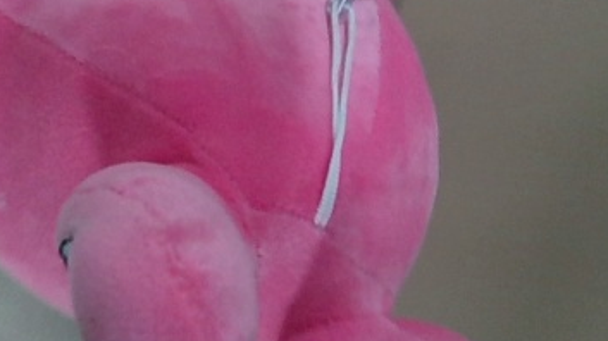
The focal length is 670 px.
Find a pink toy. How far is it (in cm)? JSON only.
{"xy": [173, 100], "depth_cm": 17.7}
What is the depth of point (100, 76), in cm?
17.8
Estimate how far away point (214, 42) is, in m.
0.180
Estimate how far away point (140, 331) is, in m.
0.118
